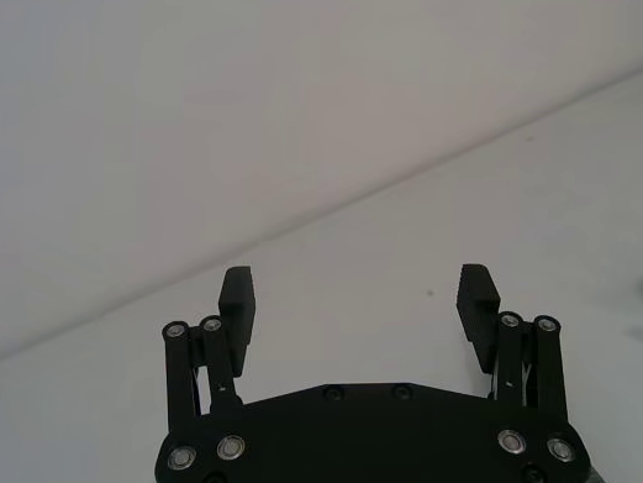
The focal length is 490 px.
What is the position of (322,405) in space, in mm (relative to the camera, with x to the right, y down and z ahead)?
(0, 36, 110)

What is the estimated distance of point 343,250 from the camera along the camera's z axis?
39.8 centimetres

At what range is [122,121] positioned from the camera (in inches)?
14.18

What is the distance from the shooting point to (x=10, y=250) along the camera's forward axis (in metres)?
0.363

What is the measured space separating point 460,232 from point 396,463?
32.2 centimetres

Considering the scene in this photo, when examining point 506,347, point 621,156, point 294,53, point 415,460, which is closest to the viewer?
point 415,460

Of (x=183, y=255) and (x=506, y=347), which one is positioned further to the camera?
(x=183, y=255)

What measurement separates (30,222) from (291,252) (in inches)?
7.65

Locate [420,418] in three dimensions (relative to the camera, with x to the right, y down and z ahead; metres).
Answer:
(0.021, 0.038, 0.105)

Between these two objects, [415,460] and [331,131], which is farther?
[331,131]

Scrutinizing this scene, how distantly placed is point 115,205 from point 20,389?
14.2 centimetres

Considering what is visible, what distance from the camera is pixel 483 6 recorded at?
47.8cm

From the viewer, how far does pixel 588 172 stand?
0.451 metres

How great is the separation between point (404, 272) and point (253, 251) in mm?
135

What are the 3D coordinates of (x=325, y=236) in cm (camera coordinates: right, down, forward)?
(0.3, -0.5, 41.6)

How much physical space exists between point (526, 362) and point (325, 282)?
241mm

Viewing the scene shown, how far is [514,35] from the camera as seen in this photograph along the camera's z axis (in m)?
0.515

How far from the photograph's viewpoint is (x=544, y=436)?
0.100m

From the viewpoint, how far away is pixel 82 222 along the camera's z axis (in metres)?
0.380

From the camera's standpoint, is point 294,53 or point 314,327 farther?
point 294,53

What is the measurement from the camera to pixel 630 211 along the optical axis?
0.396m

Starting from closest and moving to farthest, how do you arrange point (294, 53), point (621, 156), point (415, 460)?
point (415, 460) < point (294, 53) < point (621, 156)

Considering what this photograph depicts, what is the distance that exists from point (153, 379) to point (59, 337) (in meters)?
0.104
